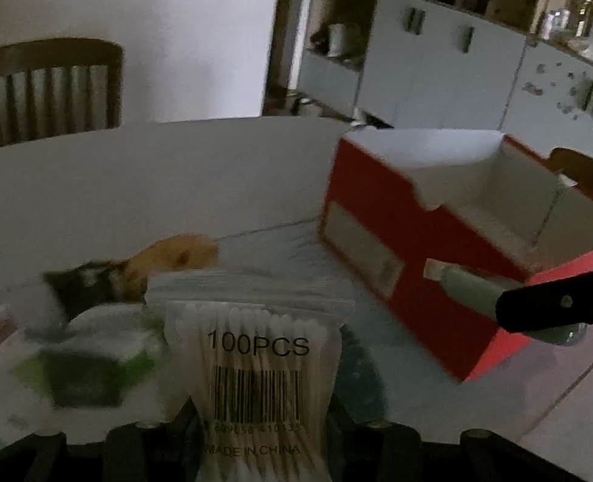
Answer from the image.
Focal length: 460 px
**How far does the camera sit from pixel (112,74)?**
1047 mm

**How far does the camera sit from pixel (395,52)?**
2418 mm

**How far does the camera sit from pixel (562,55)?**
1630 mm

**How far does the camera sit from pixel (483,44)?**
1949 mm

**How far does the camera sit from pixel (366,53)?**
2607 mm

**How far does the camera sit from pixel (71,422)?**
212 mm

